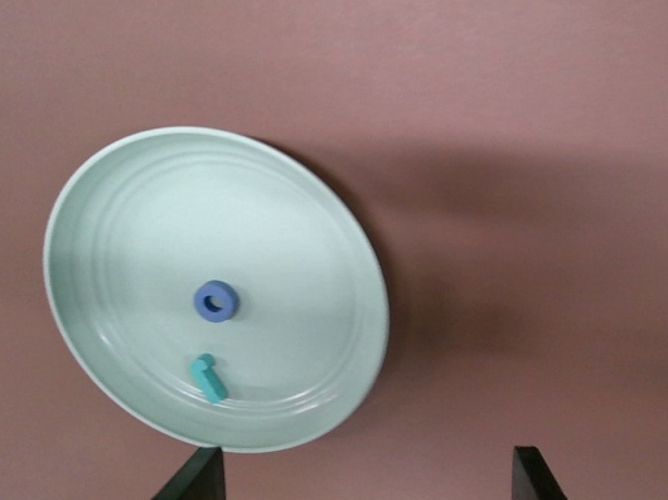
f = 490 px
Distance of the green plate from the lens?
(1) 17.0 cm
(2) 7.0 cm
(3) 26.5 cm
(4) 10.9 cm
(3)
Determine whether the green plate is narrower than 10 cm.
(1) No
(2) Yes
(1)
